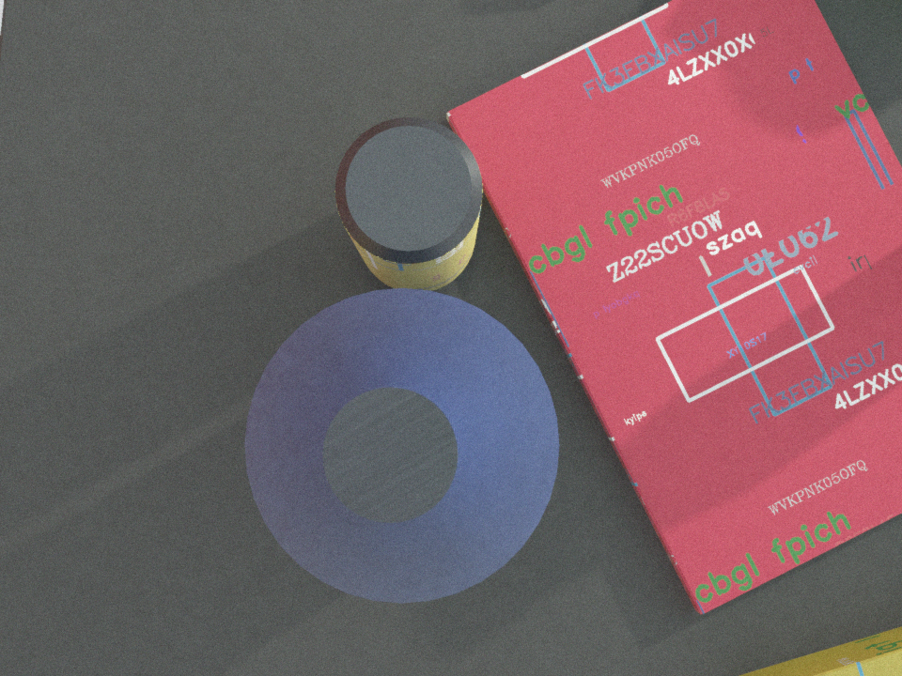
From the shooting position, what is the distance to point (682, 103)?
603mm

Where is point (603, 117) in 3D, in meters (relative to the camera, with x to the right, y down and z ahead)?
(0.068, -0.099, 0.603)

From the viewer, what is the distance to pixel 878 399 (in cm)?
59.7

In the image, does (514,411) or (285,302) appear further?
(285,302)

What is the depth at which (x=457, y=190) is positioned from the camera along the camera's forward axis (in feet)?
1.572

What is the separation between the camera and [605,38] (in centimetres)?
60.4

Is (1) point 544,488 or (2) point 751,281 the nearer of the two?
(1) point 544,488

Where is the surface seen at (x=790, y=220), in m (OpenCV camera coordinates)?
(0.152, -0.053, 0.600)

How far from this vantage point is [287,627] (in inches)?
23.77

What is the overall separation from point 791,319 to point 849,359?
0.031 meters

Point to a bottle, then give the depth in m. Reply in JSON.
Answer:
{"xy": [401, 445], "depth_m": 0.298}

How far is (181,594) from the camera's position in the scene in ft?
1.983

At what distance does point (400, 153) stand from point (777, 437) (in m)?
0.228

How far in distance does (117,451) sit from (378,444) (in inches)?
13.33

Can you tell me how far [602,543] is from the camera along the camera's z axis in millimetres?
606

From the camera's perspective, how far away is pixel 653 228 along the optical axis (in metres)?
0.600

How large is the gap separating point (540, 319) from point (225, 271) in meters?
0.145
